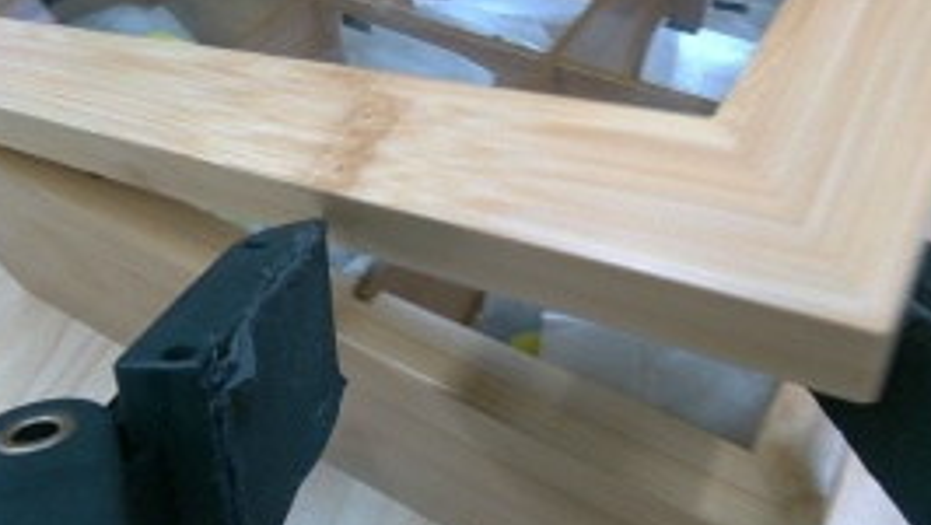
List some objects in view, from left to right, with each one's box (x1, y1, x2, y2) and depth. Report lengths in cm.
1. white tea packet: [66, 4, 196, 42], 21.0 cm
2. white tea packet: [340, 18, 494, 88], 18.8 cm
3. white tea packet: [640, 18, 756, 102], 20.0 cm

